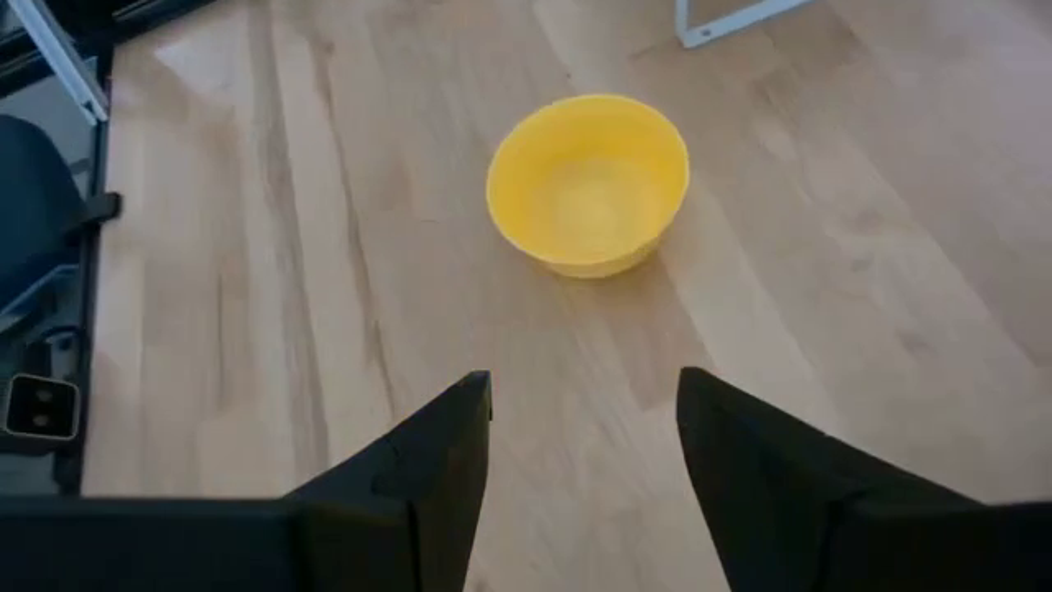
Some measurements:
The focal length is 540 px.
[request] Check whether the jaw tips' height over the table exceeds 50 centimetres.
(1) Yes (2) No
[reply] (2)
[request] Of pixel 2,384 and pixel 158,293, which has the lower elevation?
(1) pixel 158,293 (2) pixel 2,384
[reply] (1)
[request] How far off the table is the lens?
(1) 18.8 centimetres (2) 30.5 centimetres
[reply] (2)
